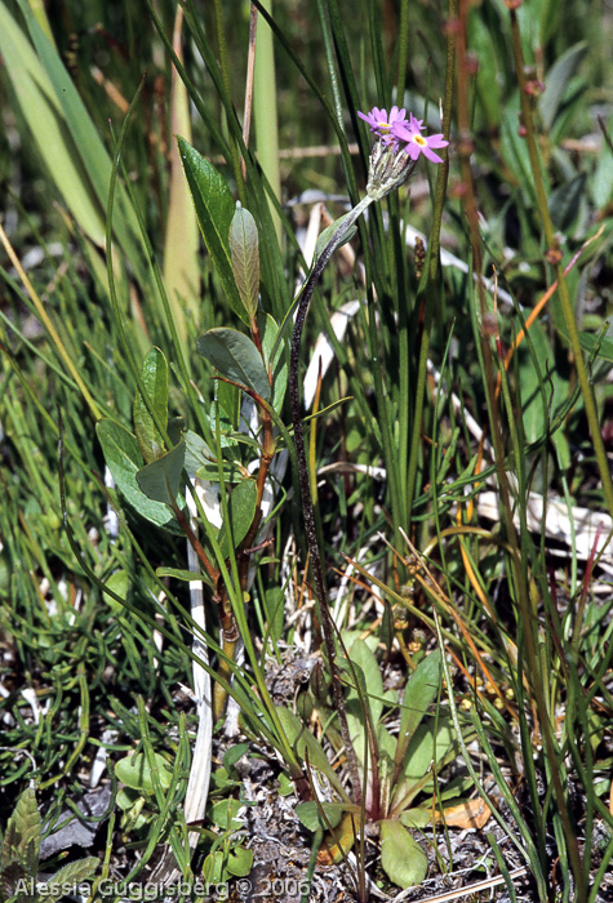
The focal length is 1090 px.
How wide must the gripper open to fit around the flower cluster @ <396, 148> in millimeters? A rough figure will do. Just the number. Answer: 21
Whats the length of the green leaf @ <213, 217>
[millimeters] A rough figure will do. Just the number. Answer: 50
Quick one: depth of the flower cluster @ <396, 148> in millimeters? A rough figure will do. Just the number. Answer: 245
